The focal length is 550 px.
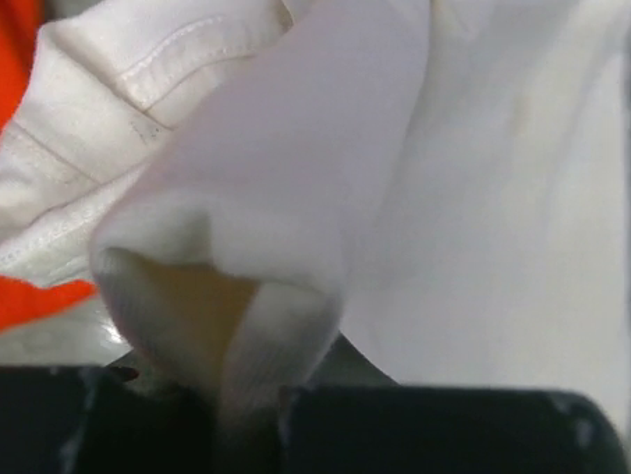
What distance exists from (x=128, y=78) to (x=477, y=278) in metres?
0.17

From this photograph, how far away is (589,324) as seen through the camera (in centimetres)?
26.2

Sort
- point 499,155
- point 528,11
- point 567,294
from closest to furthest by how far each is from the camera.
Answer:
point 528,11
point 499,155
point 567,294

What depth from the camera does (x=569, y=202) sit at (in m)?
0.25

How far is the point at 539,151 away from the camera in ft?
0.79

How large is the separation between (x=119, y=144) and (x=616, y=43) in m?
0.21

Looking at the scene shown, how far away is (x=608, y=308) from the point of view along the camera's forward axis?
26.2cm

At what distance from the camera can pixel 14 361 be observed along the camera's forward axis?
0.833ft

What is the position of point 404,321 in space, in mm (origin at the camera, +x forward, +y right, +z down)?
(238, 38, 36)

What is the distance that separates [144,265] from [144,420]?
0.132 ft

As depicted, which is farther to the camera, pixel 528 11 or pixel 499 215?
pixel 499 215

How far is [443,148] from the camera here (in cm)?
22.5

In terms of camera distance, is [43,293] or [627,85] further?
[627,85]

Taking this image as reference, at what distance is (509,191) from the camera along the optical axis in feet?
0.79

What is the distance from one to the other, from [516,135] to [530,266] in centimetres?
6.0

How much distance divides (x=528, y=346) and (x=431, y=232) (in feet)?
0.25

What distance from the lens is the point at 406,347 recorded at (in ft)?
0.79

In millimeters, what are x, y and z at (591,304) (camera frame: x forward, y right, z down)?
(261, 128, 31)

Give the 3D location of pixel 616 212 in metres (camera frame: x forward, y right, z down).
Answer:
(0.252, 0.136, -0.011)

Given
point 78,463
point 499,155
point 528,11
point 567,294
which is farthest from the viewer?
point 567,294

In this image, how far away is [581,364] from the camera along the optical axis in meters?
0.27

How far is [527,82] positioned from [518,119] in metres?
0.01
